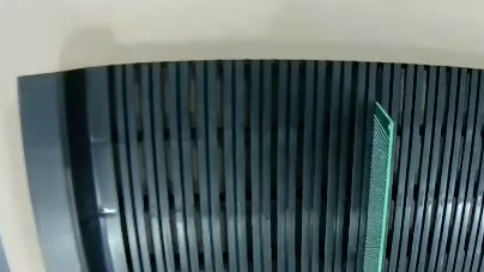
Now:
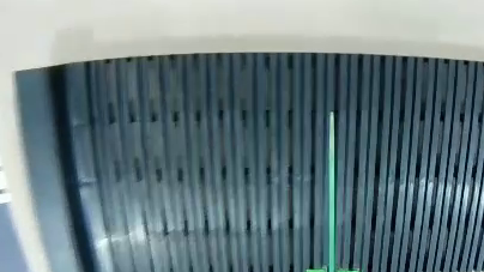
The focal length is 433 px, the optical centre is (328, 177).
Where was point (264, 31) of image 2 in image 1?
[324, 34]
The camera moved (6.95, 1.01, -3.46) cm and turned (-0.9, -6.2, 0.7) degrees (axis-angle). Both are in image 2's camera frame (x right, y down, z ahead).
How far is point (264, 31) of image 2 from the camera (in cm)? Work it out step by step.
In image 1: (324, 34)
Lens distortion: too large to triangulate
Depth ≈ 29.1 cm
